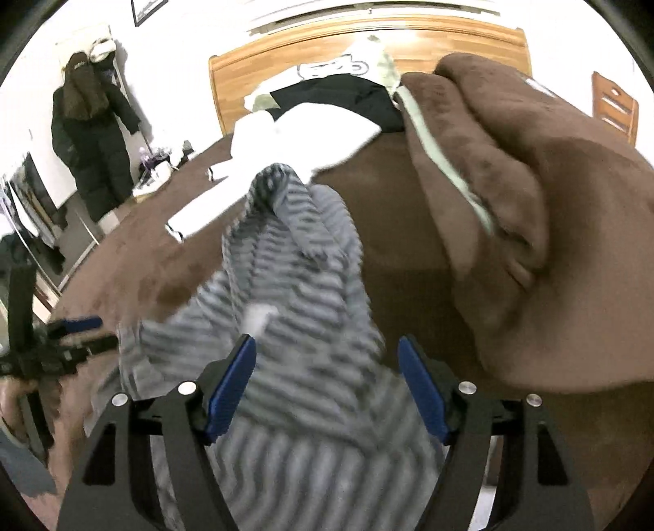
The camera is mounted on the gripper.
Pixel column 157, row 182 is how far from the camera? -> Roughly 1187mm from the viewpoint.
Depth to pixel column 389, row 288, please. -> Roughly 286mm.
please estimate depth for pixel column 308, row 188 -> I'd say 406mm.
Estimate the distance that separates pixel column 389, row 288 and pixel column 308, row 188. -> Around 225mm.
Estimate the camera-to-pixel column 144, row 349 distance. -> That's 259mm.
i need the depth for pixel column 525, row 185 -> 142mm from the camera.
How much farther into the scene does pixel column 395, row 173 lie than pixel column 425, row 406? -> It's 402mm farther away.
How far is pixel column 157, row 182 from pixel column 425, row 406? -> Looks like 1628mm.
